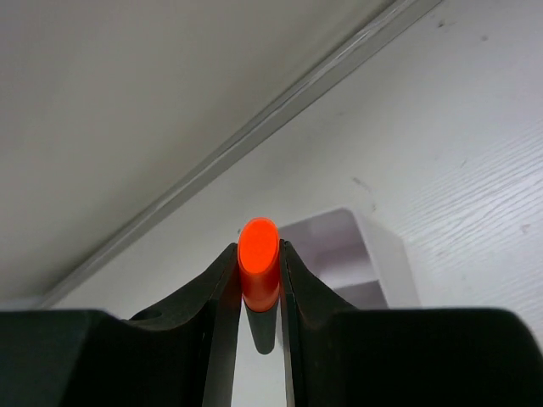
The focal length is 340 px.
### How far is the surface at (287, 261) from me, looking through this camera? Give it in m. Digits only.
0.112

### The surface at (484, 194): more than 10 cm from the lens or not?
yes

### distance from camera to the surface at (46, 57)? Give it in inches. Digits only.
11.2

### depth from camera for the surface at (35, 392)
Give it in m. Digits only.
0.029

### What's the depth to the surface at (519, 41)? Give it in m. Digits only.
0.296

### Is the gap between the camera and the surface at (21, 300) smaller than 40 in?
yes

